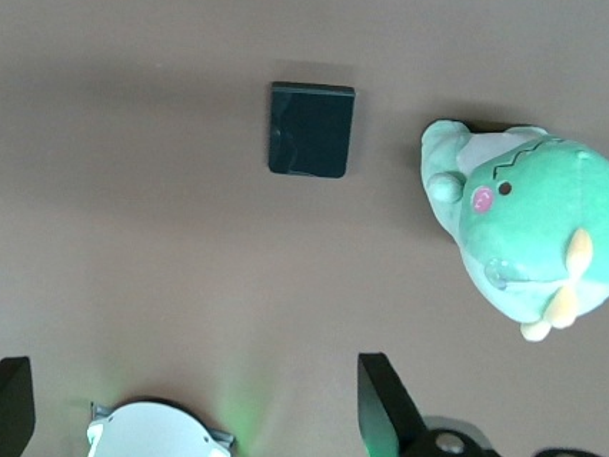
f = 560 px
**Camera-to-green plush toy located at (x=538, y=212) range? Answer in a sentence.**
The camera sees the green plush toy located at (x=538, y=212) at a depth of 322 mm.

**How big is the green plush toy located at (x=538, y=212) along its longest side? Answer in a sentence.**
The estimate for the length of the green plush toy located at (x=538, y=212) is 143 mm.

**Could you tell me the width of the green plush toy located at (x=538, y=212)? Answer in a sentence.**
The true width of the green plush toy located at (x=538, y=212) is 99 mm.

